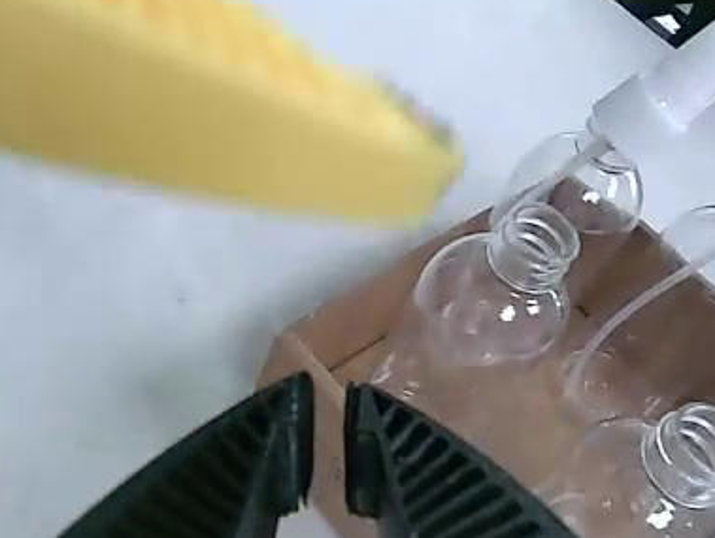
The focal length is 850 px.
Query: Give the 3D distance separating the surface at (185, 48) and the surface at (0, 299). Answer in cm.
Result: The distance is about 22.8 cm.
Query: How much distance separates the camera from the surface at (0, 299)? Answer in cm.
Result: Maybe 29.2 cm.
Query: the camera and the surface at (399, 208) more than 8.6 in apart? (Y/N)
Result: N
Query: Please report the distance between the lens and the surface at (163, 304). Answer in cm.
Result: Roughly 30.6 cm from the viewpoint.
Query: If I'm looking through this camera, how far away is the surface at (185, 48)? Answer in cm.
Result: 9.1 cm, roughly.
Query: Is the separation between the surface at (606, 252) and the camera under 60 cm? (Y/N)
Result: Y
